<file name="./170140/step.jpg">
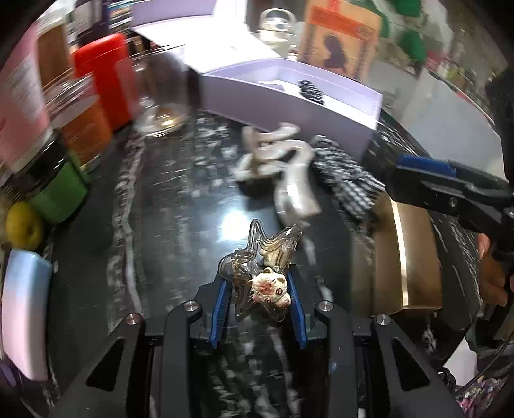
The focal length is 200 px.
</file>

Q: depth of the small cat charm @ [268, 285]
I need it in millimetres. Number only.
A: 95
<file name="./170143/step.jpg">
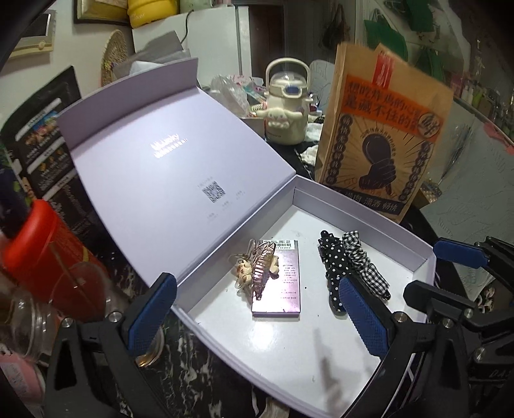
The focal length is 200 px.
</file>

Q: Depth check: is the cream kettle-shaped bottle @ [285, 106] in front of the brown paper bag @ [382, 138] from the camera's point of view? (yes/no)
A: No.
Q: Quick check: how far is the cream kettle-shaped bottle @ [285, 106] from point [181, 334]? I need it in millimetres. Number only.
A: 410
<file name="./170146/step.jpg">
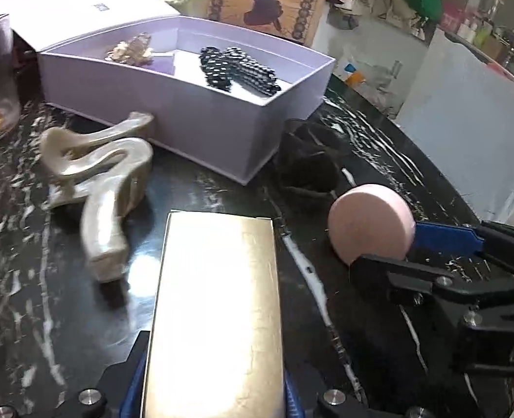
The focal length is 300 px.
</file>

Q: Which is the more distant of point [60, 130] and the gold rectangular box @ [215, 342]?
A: point [60, 130]
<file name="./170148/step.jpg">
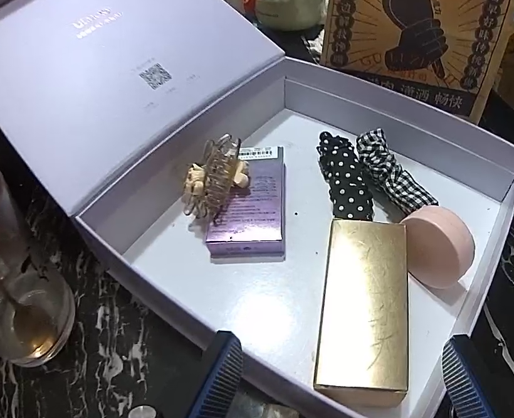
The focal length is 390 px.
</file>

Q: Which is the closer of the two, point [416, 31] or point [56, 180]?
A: point [56, 180]
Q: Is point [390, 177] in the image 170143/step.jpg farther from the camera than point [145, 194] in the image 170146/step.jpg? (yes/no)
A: Yes.
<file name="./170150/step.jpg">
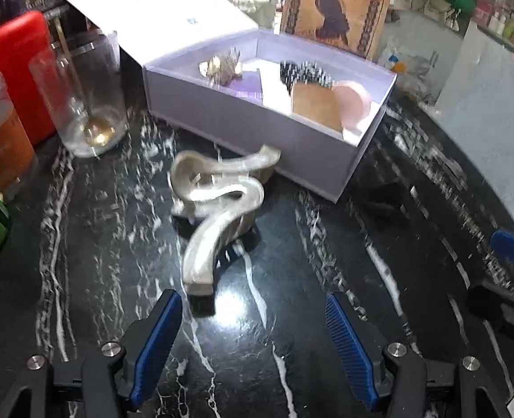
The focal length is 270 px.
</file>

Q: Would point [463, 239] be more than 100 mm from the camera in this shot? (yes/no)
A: Yes.
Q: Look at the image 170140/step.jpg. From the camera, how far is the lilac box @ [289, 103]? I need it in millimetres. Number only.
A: 182
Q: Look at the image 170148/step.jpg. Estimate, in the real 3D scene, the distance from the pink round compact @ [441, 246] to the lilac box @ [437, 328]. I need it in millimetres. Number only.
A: 53
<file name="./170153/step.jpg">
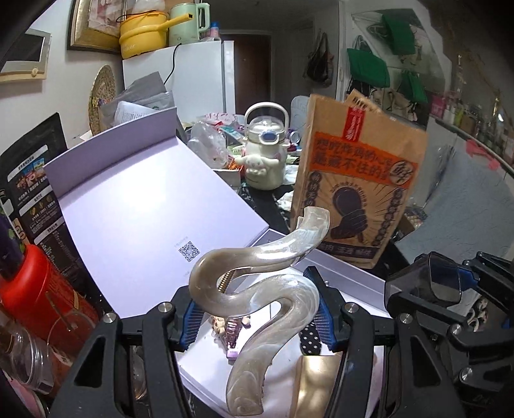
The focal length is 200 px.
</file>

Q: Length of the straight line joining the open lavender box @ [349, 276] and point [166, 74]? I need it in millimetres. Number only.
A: 933
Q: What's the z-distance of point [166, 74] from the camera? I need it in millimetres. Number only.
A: 613
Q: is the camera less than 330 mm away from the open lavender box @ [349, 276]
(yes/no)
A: Yes.
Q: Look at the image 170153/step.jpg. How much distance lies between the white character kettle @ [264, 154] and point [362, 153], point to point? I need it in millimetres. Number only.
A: 234
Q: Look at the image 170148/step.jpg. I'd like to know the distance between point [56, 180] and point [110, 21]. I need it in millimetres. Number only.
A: 145
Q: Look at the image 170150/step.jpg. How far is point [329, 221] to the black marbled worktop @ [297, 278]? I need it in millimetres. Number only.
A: 57
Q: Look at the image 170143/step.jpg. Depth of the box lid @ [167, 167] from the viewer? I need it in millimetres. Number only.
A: 196
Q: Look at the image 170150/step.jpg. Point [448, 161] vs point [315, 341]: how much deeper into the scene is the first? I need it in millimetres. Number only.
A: 145
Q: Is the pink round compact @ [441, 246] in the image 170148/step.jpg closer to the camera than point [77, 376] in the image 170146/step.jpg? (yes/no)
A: No.
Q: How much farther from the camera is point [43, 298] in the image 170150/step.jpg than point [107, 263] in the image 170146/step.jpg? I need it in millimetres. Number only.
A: 30
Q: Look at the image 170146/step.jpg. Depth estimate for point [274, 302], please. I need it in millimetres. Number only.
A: 100
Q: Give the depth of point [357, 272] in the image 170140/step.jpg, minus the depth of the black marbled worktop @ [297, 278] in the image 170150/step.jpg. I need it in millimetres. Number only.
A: -42
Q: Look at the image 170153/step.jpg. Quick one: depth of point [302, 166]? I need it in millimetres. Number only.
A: 215
